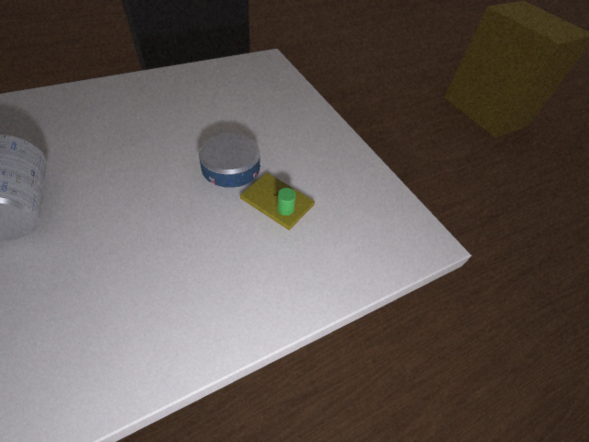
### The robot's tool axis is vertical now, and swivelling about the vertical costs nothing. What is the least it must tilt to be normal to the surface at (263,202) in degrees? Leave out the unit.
1

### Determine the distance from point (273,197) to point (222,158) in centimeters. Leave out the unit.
9

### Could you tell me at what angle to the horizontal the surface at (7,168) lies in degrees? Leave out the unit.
34

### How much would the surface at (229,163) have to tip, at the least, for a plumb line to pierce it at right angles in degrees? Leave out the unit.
0

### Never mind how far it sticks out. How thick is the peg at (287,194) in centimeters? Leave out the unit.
2

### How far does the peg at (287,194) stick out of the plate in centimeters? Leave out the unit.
3

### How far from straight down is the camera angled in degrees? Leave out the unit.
38

